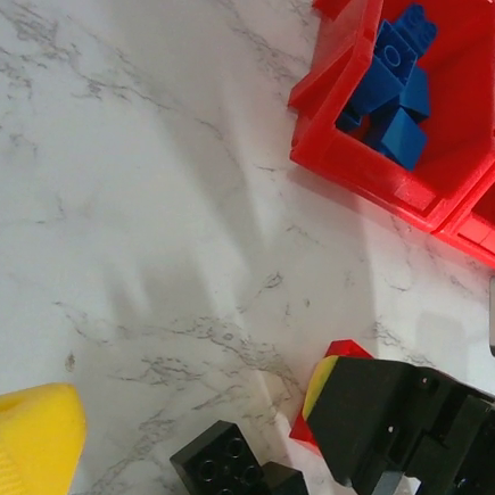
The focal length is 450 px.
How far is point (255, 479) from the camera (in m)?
0.215
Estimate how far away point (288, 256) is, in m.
0.277
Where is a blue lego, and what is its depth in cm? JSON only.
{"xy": [396, 135], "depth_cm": 30.3}
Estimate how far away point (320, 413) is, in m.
0.211
